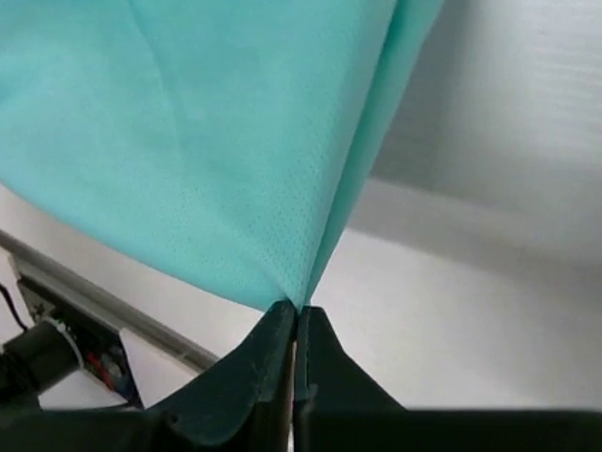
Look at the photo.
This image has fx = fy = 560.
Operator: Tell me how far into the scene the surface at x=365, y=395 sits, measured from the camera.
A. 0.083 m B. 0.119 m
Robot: A. 0.083 m
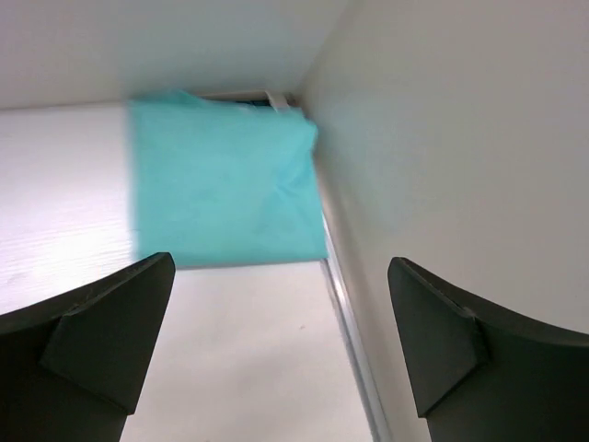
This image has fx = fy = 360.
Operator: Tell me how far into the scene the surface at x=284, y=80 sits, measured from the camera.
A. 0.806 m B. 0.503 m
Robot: B. 0.503 m
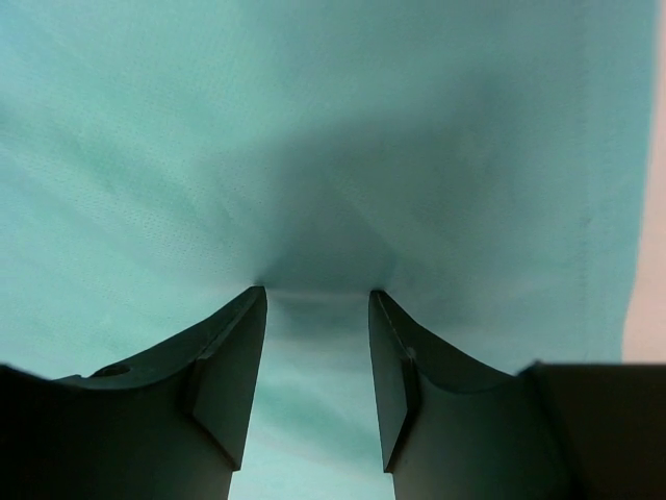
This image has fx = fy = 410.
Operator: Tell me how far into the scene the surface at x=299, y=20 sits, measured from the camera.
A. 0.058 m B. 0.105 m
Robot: B. 0.105 m
